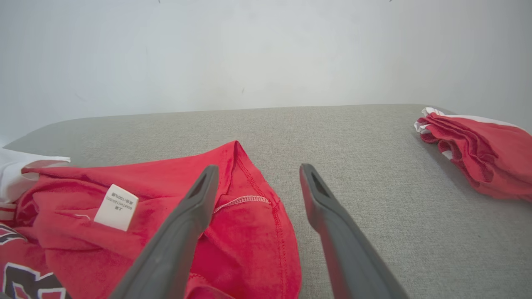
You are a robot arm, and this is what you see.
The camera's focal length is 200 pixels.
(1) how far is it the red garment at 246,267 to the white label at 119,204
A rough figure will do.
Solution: 0.11 m
